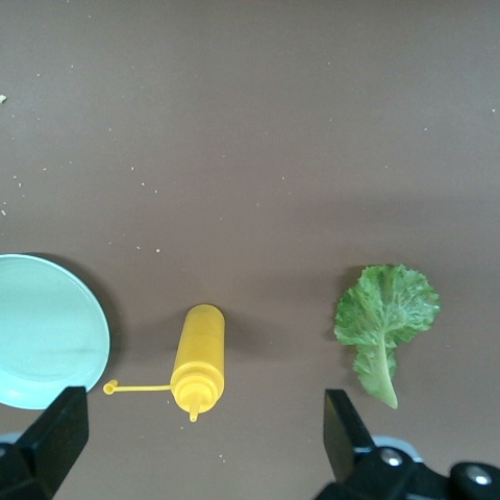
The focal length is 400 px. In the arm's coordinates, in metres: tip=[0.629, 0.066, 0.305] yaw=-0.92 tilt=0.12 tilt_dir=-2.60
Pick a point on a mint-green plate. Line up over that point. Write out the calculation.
Mint-green plate: pixel (23, 328)
Spot straight below the gripper: (226, 243)
Gap right in the image ≈ -0.249 m
Gap up in the image ≈ -0.102 m
Image right, in the arm's axes = (cos(yaw), sin(yaw)) = (cos(-0.92), sin(-0.92)) = (0.606, -0.796)
Image up, in the arm's axes = (-sin(yaw), cos(yaw)) = (0.796, 0.606)
Move = gap right * image right + gap up * image up = -0.249 * (0.606, -0.796) + (-0.102) * (0.796, 0.606) = (-0.232, 0.136) m
Target = tip + move = (0.629, 0.066) + (-0.232, 0.136) = (0.397, 0.202) m
Length of the move = sqrt((-0.232)^2 + 0.136^2) = 0.269 m
Lined up before the move (within 0.02 m)? 0.269 >= 0.02, so no
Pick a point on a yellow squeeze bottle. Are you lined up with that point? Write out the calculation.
Yellow squeeze bottle: pixel (197, 379)
Spot straight below the gripper: (226, 243)
Gap right in the image ≈ -0.023 m
Gap up in the image ≈ -0.088 m
Image right, in the arm's axes = (cos(yaw), sin(yaw)) = (cos(-0.92), sin(-0.92)) = (0.606, -0.796)
Image up, in the arm's axes = (-sin(yaw), cos(yaw)) = (0.796, 0.606)
Move = gap right * image right + gap up * image up = -0.023 * (0.606, -0.796) + (-0.088) * (0.796, 0.606) = (-0.084, -0.035) m
Target = tip + move = (0.629, 0.066) + (-0.084, -0.035) = (0.545, 0.031) m
Length of the move = sqrt((-0.084)^2 + (-0.035)^2) = 0.091 m
Lined up (within 0.02 m)? 0.091 >= 0.02, so no
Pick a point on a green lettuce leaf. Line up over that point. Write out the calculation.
Green lettuce leaf: pixel (392, 304)
Spot straight below the gripper: (226, 243)
Gap right in the image ≈ 0.189 m
Gap up in the image ≈ -0.072 m
Image right, in the arm's axes = (cos(yaw), sin(yaw)) = (cos(-0.92), sin(-0.92)) = (0.606, -0.796)
Image up, in the arm's axes = (-sin(yaw), cos(yaw)) = (0.796, 0.606)
Move = gap right * image right + gap up * image up = 0.189 * (0.606, -0.796) + (-0.072) * (0.796, 0.606) = (0.057, -0.194) m
Target = tip + move = (0.629, 0.066) + (0.057, -0.194) = (0.686, -0.128) m
Length of the move = sqrt(0.057^2 + (-0.194)^2) = 0.202 m
Lined up before the move (within 0.02 m)? 0.202 >= 0.02, so no
